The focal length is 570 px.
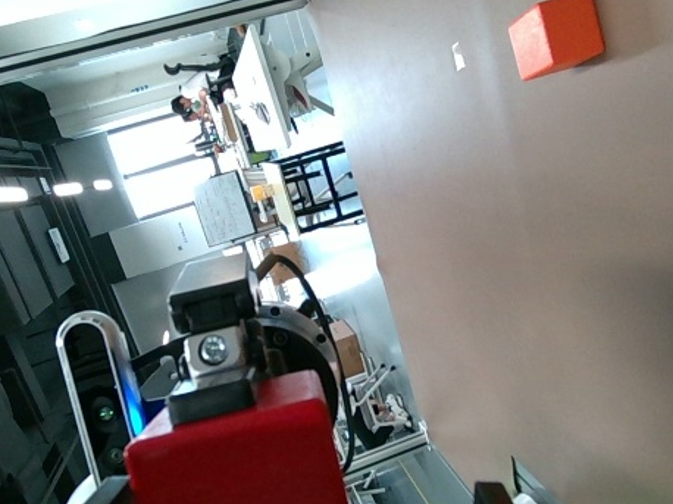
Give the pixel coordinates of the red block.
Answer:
(247, 497)

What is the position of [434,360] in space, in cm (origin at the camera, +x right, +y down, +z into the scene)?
(21.1, 23.5, 121.2)

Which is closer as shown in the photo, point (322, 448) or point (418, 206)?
point (322, 448)

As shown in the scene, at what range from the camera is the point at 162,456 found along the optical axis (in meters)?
0.143

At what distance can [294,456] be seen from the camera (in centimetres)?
14.5

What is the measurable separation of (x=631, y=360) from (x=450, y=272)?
429 millimetres

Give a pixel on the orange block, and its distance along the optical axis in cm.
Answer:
(557,33), 44.7 cm

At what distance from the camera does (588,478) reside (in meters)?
0.687

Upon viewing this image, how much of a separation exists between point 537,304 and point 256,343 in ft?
1.909

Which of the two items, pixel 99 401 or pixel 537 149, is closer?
pixel 99 401

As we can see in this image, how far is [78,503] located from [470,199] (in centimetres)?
58.7

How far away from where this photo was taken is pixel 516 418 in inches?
33.77

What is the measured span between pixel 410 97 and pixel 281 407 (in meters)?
0.796

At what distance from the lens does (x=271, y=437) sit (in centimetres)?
14.4

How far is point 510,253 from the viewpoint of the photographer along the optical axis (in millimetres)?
717

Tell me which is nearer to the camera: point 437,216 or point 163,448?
point 163,448

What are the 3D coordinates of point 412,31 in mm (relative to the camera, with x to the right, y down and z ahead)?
(105, -305, 803)

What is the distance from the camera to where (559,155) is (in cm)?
55.5

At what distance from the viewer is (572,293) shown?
60.3cm
